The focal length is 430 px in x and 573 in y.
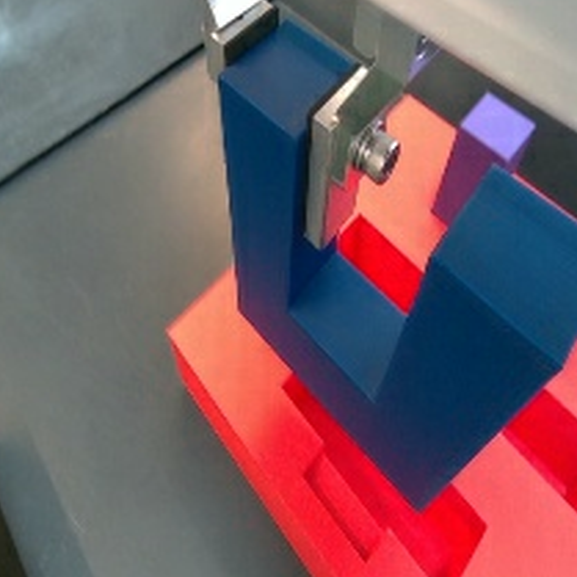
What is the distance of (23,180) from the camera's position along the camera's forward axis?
1.177 ft

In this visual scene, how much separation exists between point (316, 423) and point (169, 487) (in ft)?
0.306

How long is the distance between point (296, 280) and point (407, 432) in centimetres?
5.5

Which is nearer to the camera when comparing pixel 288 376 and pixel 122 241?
pixel 288 376

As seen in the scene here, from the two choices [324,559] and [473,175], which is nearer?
[324,559]

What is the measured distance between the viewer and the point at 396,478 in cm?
17.1

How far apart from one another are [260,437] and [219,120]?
9.97 inches

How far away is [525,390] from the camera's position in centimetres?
9.8

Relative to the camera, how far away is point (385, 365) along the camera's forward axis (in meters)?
0.162

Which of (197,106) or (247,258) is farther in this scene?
(197,106)

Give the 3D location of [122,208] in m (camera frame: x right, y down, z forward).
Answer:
(-0.138, -0.050, 0.348)

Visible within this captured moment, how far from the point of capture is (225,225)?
1.131 ft

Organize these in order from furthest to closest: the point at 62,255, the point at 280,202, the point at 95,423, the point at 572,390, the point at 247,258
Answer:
the point at 62,255 → the point at 95,423 → the point at 572,390 → the point at 247,258 → the point at 280,202

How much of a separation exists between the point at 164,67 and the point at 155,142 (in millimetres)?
77

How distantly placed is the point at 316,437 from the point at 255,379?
0.129ft

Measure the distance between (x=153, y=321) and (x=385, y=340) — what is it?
7.59 inches

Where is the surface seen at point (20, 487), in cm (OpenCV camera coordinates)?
(-16.4, 9.1, 25.5)

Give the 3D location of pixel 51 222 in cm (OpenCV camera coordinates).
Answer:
(-19.5, -4.1, 34.0)

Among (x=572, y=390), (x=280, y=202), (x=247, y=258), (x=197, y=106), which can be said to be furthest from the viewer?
(x=197, y=106)

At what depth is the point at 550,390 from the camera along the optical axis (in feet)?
0.776

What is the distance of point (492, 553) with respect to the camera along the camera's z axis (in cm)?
20.2

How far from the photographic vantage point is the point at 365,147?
0.114 meters

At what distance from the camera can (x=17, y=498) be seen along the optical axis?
252mm
